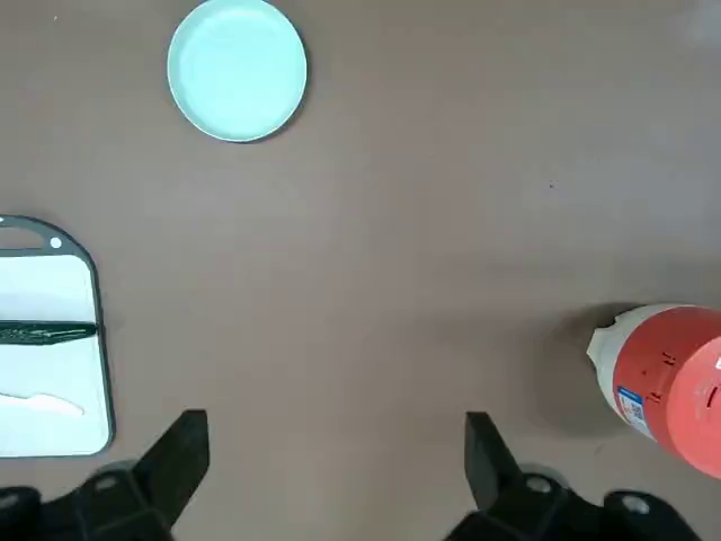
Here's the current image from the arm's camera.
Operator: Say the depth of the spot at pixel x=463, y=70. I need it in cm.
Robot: Its depth is about 58.2cm.
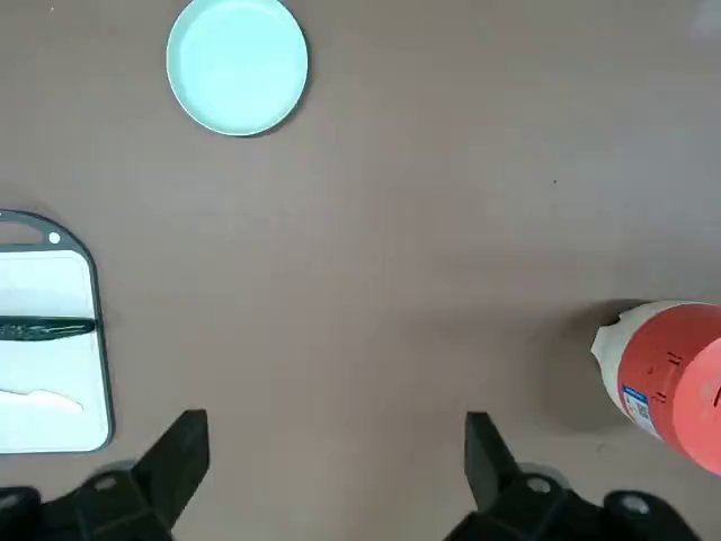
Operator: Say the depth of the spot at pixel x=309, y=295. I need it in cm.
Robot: Its depth is about 62.0cm.
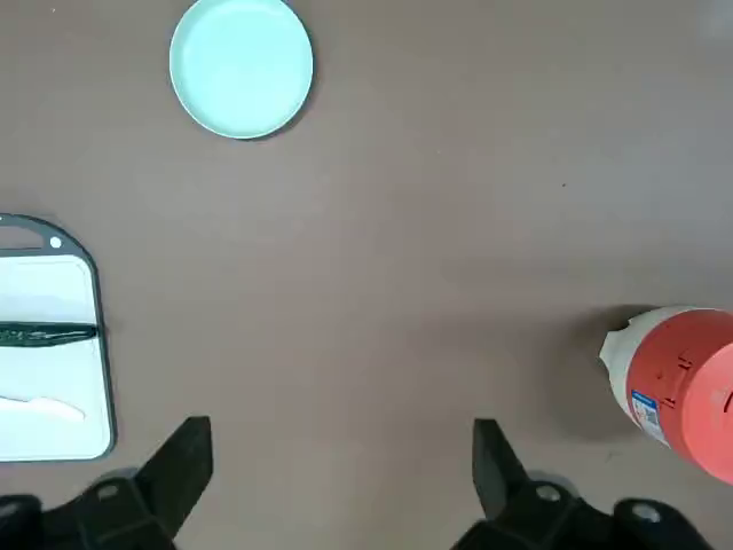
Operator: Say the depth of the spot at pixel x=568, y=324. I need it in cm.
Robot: Its depth is about 62.0cm.
